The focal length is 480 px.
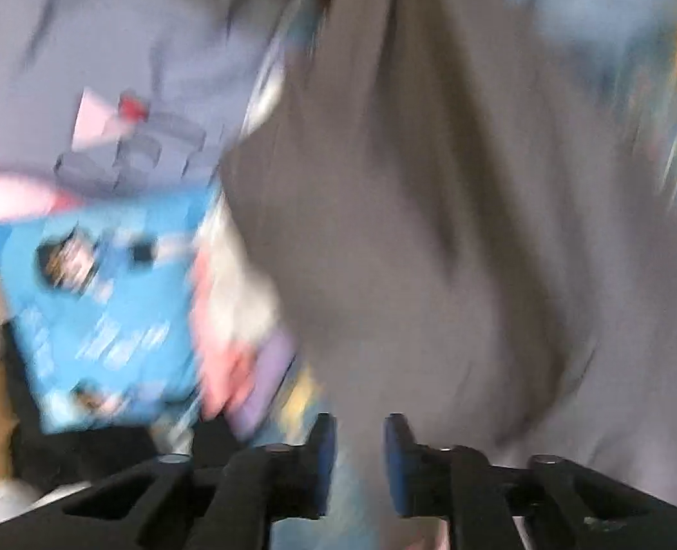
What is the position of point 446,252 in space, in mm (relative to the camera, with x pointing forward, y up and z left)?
(268, 13, -61)

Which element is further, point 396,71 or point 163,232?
point 163,232

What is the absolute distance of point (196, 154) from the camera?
2.189ft

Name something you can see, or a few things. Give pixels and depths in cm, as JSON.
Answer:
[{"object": "grey garment", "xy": [424, 201], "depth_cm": 28.2}]

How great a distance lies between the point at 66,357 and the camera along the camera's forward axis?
664 millimetres

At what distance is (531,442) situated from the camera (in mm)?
209

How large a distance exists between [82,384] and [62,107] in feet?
1.404

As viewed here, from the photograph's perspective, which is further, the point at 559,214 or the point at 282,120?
the point at 282,120

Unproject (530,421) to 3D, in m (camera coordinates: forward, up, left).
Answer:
(0.212, -0.070, -0.093)

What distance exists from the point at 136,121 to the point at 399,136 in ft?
1.559

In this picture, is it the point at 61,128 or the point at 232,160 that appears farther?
the point at 61,128

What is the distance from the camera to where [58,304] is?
2.101 feet

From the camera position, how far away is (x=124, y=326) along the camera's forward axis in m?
0.660

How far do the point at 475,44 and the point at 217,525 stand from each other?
267mm

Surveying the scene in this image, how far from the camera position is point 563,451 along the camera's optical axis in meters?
0.195

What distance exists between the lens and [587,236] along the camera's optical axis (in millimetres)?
200

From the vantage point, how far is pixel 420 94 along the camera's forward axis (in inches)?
11.11

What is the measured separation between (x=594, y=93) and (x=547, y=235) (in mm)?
79
